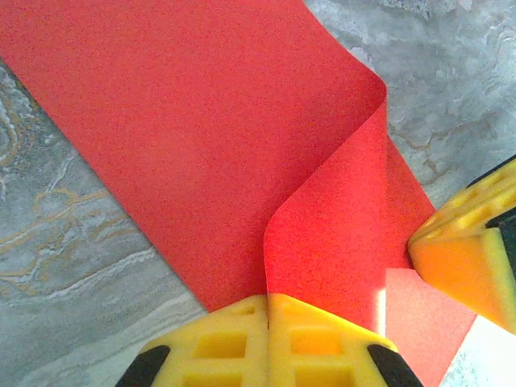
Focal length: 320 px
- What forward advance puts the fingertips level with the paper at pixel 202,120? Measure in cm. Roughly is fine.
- 3 cm.
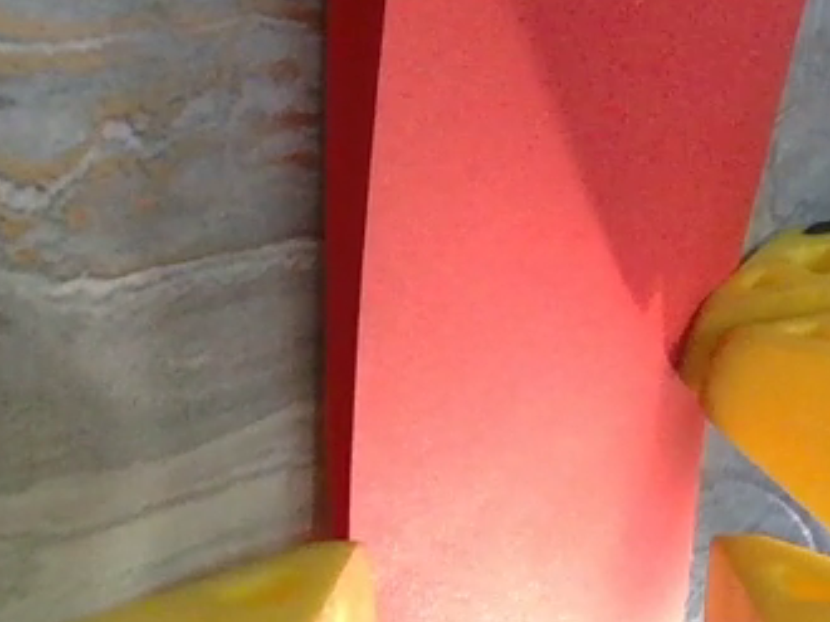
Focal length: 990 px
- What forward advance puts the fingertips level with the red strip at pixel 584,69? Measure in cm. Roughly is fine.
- 3 cm.
